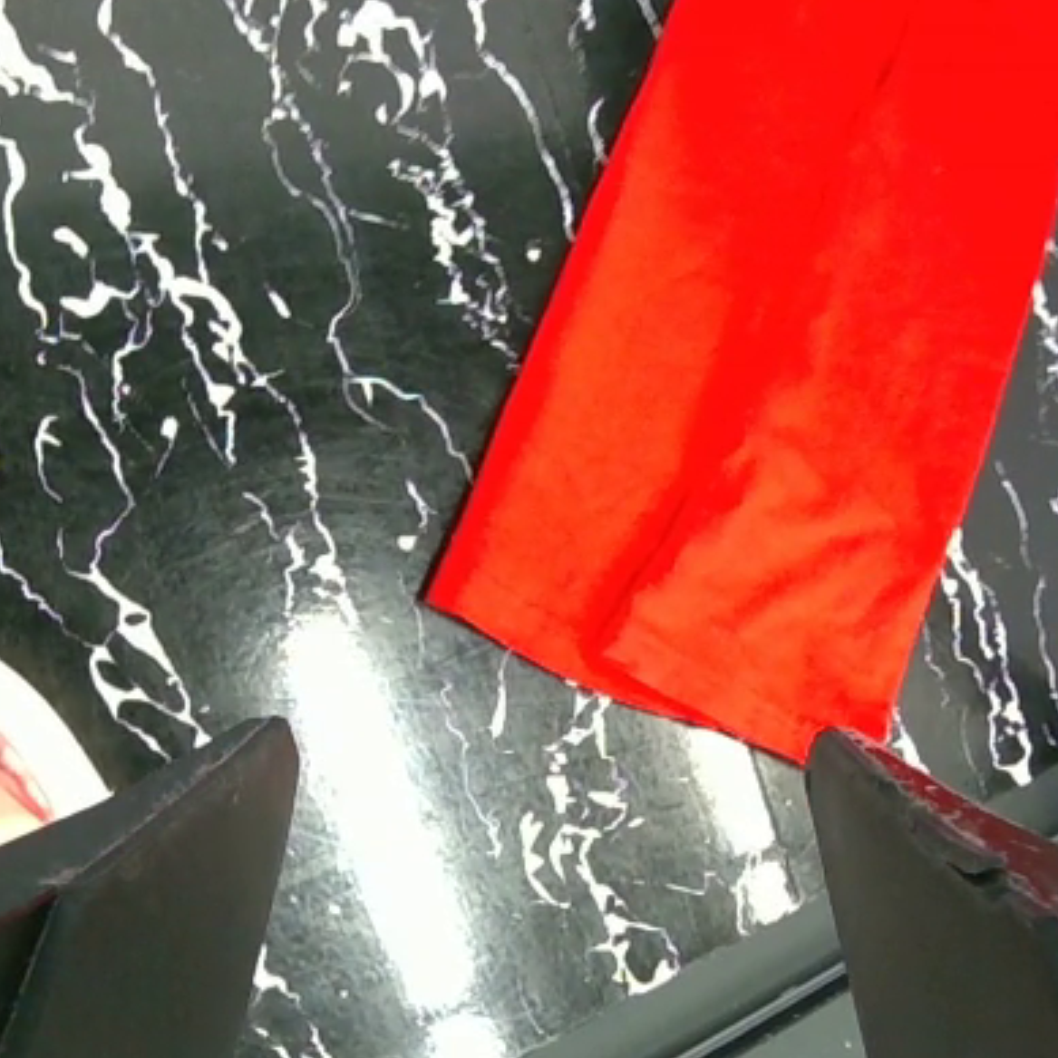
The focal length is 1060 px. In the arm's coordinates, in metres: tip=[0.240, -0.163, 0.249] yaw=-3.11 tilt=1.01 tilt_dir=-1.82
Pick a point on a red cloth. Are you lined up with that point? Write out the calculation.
Red cloth: pixel (713, 507)
Spot straight below the gripper: (280, 718)
Error right in the image: about 0.167 m
Error up in the image: about 0.087 m
Image right, in the arm's axes = (cos(yaw), sin(yaw)) = (cos(-3.11), sin(-3.11)) = (-1.000, -0.032)
Image up, in the arm's axes = (-sin(yaw), cos(yaw)) = (0.032, -1.000)
Move = error right * image right + error up * image up = 0.167 * (-1.000, -0.032) + 0.087 * (0.032, -1.000) = (-0.164, -0.092) m
Goal = tip + move = (0.240, -0.163) + (-0.164, -0.092) = (0.076, -0.255) m
Length of the move = sqrt((-0.164)^2 + (-0.092)^2) = 0.188 m
Lined up (within 0.02 m)? 0.188 >= 0.02, so no
